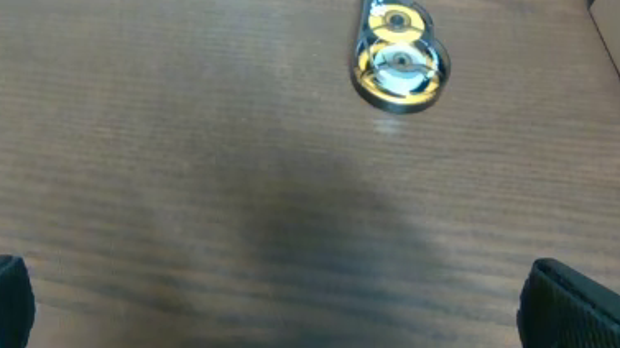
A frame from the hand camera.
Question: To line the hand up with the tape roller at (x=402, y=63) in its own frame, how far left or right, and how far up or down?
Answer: Right by 6.3 cm, then down by 2.6 cm

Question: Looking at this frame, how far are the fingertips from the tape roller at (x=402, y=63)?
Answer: Approx. 18.2 cm

